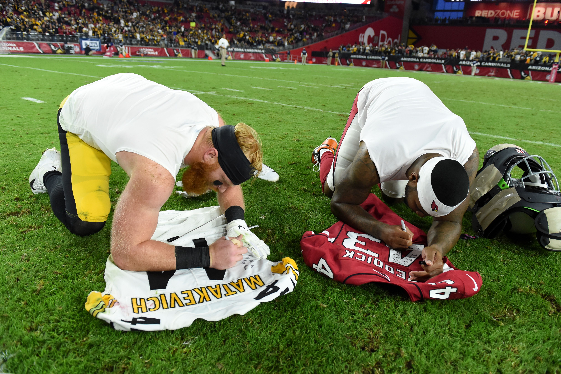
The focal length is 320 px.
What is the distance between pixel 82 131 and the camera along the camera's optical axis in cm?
217

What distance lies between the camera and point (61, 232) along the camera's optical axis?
2504mm

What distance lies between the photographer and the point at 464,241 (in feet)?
8.95

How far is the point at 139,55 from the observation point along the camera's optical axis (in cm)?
2406

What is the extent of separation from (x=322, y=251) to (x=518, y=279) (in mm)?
1373

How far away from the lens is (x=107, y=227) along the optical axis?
8.69 feet

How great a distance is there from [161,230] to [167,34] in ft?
106

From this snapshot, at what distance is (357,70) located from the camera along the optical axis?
21.5 m

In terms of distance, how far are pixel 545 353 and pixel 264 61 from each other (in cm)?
2760

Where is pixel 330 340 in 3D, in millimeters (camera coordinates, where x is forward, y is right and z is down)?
(1698, 261, 801)

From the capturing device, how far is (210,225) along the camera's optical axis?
2584 mm

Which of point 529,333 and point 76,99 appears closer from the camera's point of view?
point 529,333

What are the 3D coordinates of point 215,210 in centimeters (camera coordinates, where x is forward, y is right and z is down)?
(276, -55, 20)

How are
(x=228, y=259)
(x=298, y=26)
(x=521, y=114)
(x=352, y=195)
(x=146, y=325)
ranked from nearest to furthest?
(x=146, y=325) < (x=228, y=259) < (x=352, y=195) < (x=521, y=114) < (x=298, y=26)

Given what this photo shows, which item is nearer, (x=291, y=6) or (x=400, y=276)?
(x=400, y=276)

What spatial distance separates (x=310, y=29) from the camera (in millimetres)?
38188

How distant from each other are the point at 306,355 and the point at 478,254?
5.68 feet

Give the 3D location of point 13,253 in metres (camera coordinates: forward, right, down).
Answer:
(2.24, -1.85, 0.46)

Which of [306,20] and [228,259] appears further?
[306,20]

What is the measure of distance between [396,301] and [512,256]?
1250 mm

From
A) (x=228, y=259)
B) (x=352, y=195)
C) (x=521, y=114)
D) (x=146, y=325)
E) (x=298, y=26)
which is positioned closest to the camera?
(x=146, y=325)

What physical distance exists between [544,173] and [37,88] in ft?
34.0

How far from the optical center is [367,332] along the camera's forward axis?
1.75 meters
